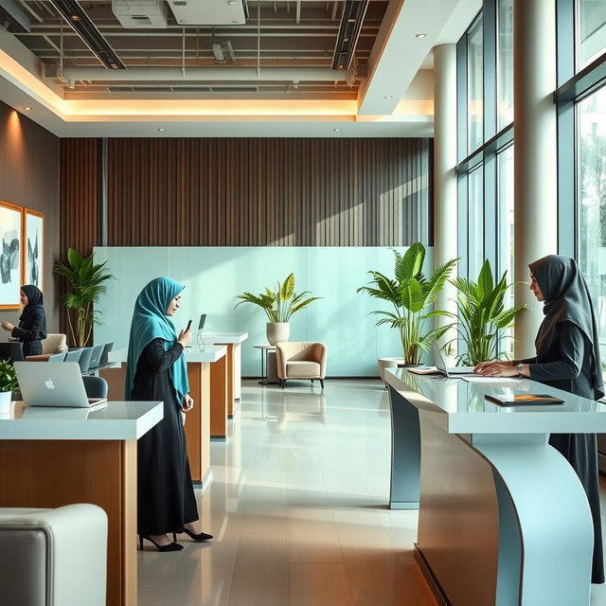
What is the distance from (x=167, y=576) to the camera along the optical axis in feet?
13.2

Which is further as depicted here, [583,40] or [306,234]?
[306,234]

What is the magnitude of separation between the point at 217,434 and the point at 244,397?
359cm

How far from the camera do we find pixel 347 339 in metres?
14.0

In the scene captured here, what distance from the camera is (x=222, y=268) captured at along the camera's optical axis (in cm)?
1406

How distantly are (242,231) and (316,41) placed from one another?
4.37m

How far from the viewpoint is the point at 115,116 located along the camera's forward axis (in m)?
12.8

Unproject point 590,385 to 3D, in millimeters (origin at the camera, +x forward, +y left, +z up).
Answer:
(3916, -1482, -427)

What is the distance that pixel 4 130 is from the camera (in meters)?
11.5

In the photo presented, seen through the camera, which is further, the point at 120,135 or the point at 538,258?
the point at 120,135

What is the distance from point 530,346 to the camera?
7.44 m

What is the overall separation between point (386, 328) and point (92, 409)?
1112 centimetres

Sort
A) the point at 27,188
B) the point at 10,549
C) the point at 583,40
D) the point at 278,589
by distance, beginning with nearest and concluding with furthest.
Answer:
1. the point at 10,549
2. the point at 278,589
3. the point at 583,40
4. the point at 27,188

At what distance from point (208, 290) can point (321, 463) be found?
757 cm

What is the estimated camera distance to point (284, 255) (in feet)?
46.4

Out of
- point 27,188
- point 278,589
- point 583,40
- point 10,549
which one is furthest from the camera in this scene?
point 27,188

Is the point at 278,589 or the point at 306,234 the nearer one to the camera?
the point at 278,589

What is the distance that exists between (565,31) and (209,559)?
235 inches

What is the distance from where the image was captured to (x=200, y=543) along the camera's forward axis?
4.55m

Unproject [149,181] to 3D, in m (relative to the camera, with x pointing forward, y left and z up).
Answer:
(14.23, 2.88, 2.28)

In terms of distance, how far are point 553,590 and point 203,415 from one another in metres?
3.70

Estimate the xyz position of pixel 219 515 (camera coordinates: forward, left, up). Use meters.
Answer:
(5.21, 0.58, -1.46)

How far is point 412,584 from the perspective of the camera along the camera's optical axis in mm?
3898
